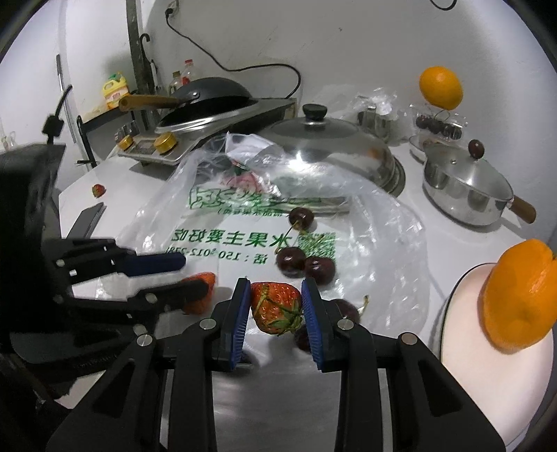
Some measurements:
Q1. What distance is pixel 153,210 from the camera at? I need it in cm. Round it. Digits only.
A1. 19

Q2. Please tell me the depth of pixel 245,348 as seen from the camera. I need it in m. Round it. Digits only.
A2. 0.15

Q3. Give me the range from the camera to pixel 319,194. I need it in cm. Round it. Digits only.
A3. 21

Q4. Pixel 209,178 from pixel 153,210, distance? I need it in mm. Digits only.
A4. 114

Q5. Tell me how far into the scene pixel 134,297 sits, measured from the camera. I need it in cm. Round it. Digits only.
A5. 10

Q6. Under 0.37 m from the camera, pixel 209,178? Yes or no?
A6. Yes.

